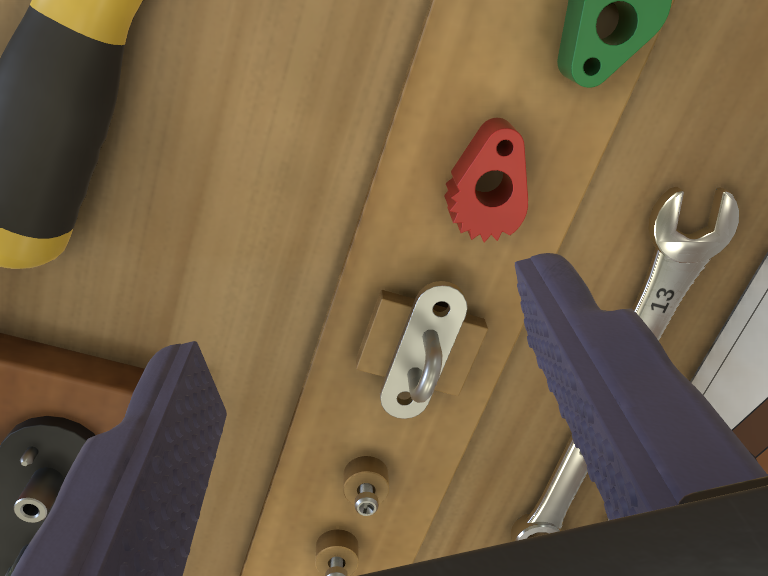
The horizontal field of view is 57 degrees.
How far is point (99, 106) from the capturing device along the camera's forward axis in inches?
8.05

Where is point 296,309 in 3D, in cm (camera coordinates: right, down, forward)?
(-3.2, 0.8, 25.8)

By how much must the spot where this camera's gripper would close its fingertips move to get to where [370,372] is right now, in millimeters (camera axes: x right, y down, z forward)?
(-1, 19, 102)

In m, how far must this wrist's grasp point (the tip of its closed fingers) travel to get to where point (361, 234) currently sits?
0.093

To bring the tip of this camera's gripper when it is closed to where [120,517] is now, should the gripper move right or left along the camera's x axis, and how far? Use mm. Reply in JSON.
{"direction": "left", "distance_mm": 34}

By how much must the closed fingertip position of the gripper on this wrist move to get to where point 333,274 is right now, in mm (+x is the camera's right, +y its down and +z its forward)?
(-14, -16, 101)

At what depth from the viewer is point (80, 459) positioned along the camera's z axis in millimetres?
118

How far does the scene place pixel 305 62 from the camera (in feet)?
0.727

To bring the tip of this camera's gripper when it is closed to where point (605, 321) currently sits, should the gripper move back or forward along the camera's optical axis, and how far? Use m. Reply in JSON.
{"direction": "back", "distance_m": 0.038}

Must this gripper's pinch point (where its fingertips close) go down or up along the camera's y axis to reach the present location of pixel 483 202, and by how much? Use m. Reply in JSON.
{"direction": "up", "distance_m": 0.038}

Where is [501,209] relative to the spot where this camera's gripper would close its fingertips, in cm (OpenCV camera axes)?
(4.1, -3.6, 6.9)

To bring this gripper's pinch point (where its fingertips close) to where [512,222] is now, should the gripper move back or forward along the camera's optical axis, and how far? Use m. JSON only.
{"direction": "forward", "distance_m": 0.071}

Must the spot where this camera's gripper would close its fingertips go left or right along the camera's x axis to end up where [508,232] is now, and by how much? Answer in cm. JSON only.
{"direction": "right", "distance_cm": 4.4}

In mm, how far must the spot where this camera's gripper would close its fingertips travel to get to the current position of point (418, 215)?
95

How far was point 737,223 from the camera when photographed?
0.244 meters

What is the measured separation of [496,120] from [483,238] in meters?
0.037

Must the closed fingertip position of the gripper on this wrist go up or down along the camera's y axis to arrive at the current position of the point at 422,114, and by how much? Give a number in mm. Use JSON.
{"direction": "up", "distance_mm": 66}

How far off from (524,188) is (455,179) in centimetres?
2.2

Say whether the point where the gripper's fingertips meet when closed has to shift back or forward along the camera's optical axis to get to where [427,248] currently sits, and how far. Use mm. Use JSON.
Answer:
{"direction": "forward", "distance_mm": 91}

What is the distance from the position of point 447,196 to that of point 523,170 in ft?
0.090
